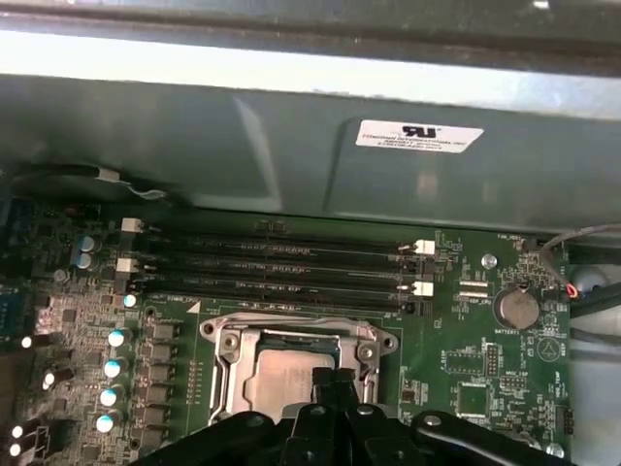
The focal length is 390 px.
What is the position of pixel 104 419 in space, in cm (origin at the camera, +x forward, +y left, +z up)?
(18.6, 10.0, -8.9)

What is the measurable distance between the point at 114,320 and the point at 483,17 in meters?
0.207

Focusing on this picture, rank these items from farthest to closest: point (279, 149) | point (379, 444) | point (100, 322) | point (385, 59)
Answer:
1. point (100, 322)
2. point (279, 149)
3. point (379, 444)
4. point (385, 59)

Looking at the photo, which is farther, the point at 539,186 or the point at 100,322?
the point at 100,322

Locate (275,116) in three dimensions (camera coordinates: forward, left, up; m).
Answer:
(0.097, 0.008, 0.030)

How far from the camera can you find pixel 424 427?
106mm

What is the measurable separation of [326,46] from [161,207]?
0.169m

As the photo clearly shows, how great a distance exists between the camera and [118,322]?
20.1 centimetres

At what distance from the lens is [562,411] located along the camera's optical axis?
19.6cm

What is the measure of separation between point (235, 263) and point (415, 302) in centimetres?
9.6

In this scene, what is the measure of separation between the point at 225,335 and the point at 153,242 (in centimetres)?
6.2

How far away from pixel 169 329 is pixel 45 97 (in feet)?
0.411

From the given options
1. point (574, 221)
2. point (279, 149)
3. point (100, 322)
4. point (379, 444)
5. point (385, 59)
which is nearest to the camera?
point (385, 59)

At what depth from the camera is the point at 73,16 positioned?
2.43 inches

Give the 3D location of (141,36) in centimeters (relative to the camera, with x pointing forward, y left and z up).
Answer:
(6.1, 2.7, 3.2)

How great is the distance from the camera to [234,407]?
0.620ft

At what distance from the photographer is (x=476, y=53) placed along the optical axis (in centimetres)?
6.1

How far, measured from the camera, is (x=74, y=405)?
0.195 meters

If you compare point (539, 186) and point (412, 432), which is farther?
point (539, 186)

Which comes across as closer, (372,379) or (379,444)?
(379,444)

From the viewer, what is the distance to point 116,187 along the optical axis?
0.601ft

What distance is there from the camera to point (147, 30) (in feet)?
0.201

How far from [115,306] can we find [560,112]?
0.206 m
